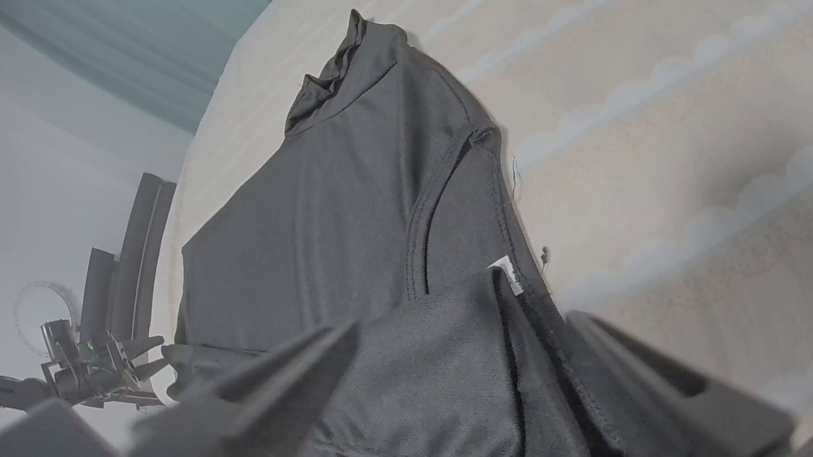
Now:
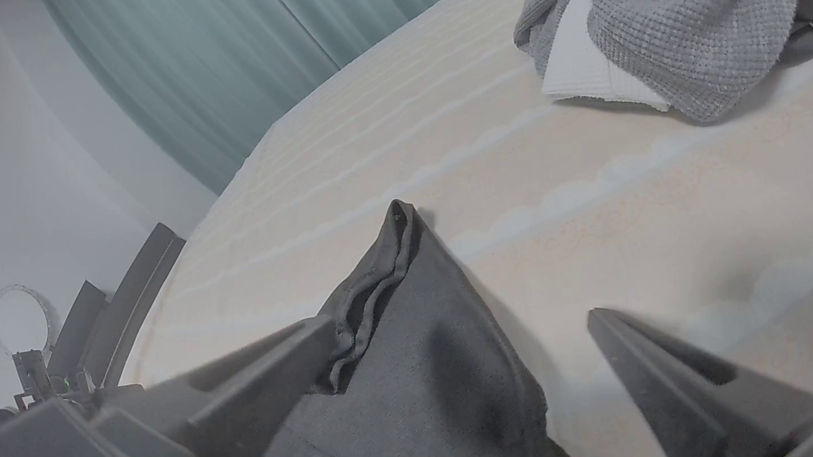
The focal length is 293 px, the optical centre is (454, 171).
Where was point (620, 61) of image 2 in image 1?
out of view
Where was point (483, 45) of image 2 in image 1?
out of view
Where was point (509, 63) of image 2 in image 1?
out of view
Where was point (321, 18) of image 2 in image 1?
out of view
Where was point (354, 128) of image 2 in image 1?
[320, 8]
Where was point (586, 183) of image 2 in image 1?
out of view
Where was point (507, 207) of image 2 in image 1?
[405, 2]
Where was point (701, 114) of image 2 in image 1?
out of view
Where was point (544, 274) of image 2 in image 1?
[415, 15]
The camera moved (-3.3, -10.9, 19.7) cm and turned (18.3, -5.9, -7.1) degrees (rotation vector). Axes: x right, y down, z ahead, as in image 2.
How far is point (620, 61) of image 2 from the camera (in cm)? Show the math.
In image 1: out of view, so can't triangulate
Estimated depth: about 12.6 cm
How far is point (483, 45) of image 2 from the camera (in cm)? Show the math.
In image 1: out of view, so can't triangulate
Estimated depth: about 35.2 cm
